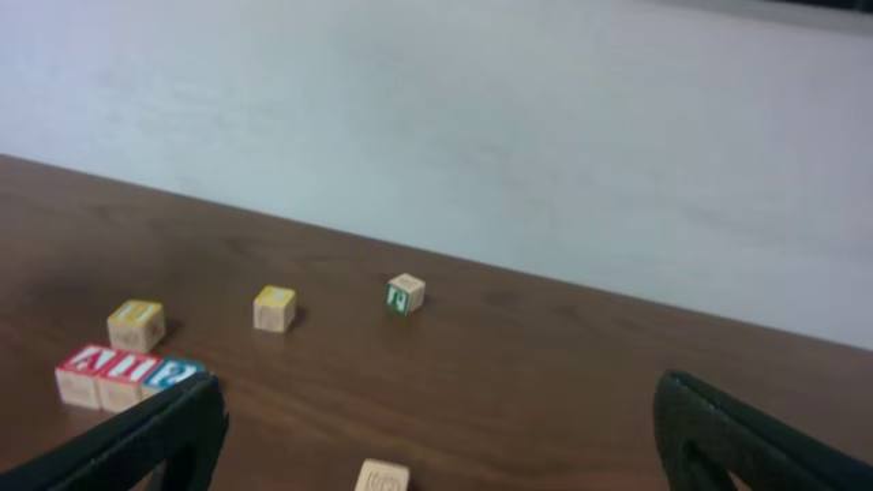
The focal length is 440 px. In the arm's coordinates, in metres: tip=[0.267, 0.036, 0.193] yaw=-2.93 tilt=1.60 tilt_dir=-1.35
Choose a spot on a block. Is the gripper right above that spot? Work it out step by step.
Block: pixel (138, 329)
Where the gripper would land: below the picture
Error right in the picture ≈ -0.220 m
Error up in the picture ≈ 0.222 m
Picture right, in the arm's axes = (cos(yaw), sin(yaw)) = (cos(-2.93), sin(-2.93)) = (-0.978, -0.210)
Picture up, in the arm's axes = (-sin(yaw), cos(yaw)) = (0.210, -0.978)
Move = error right · picture right + error up · picture up = -0.220 · (-0.978, -0.210) + 0.222 · (0.210, -0.978) = (0.262, -0.171) m
Goal = tip + move = (0.267, 0.036) + (0.262, -0.171) = (0.529, -0.135) m
Distance to move = √(0.262² + (-0.171)²) = 0.313 m
Lined up (within 0.02 m)? 0.313 ≥ 0.02, so no
